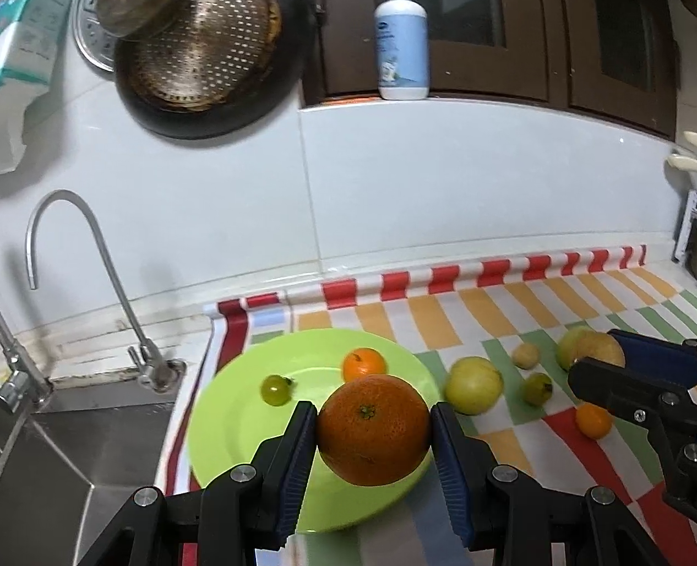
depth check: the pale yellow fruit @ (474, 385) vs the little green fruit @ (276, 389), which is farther Farther: the little green fruit
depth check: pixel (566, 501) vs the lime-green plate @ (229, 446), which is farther Farther: the lime-green plate @ (229, 446)
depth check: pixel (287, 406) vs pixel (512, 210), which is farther Farther: pixel (512, 210)
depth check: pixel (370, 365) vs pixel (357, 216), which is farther Farther: pixel (357, 216)
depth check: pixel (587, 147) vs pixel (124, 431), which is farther Farther: pixel (587, 147)
